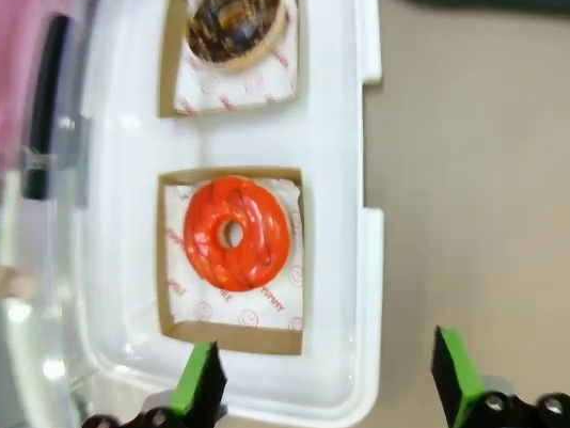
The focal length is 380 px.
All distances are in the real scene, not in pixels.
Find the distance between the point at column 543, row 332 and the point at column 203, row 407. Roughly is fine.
27cm
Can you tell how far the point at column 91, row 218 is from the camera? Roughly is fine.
38cm
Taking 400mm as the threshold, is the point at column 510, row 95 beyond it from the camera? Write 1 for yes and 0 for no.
0
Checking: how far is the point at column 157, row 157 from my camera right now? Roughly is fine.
36cm
